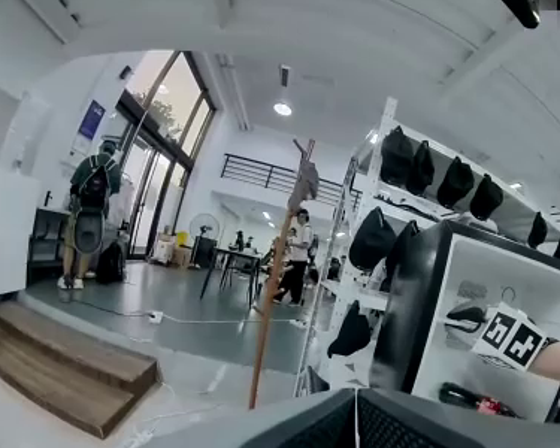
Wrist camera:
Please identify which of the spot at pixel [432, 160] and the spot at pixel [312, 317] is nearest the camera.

spot at pixel [432, 160]

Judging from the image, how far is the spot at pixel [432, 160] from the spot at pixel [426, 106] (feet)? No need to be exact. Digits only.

5

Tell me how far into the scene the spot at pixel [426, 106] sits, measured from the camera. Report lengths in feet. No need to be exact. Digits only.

6

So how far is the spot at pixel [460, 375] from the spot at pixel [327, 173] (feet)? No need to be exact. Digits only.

21

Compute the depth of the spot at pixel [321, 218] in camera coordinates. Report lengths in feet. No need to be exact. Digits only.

20

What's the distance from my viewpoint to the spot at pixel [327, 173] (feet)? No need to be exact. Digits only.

21

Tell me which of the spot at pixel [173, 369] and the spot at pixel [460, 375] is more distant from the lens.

spot at pixel [173, 369]

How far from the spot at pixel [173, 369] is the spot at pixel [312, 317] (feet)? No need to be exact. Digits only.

4

